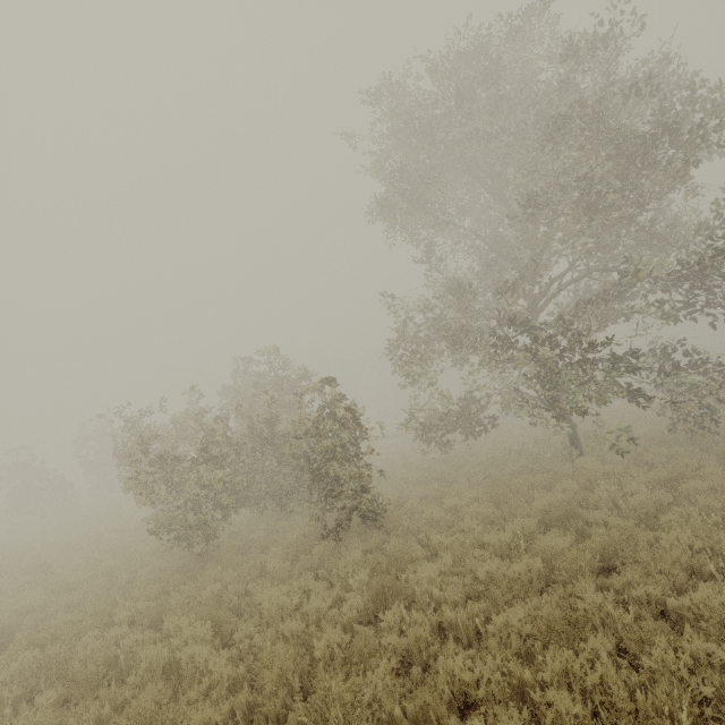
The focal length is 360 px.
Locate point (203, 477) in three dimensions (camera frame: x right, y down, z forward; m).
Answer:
(-4.53, 3.27, 10.32)

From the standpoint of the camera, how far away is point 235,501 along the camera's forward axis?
11.4 metres

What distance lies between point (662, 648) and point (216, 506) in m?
10.8

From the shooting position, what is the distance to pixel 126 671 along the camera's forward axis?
600 cm

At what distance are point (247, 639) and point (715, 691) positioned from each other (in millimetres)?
6187

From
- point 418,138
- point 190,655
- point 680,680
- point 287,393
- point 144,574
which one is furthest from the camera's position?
point 287,393

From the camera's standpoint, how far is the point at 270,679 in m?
4.53

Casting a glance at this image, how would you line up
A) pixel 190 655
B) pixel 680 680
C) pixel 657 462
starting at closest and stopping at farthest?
pixel 680 680 → pixel 190 655 → pixel 657 462

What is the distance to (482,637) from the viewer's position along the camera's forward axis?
5402 mm

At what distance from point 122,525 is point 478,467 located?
55.9 feet

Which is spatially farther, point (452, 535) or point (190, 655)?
point (452, 535)

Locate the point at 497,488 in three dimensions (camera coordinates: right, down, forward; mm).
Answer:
(4347, 4056, 11641)

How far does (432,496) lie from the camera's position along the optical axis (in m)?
12.0

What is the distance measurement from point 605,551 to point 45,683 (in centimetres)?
980

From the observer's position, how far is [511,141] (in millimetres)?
12102

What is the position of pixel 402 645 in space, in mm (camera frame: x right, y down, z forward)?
(558, 3920, 5027)

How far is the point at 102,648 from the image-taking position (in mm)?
5992

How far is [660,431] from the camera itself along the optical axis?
15.5m

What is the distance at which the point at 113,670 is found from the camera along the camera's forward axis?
5984 mm

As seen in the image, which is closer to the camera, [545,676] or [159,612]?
[545,676]

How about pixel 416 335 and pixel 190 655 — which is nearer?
pixel 190 655
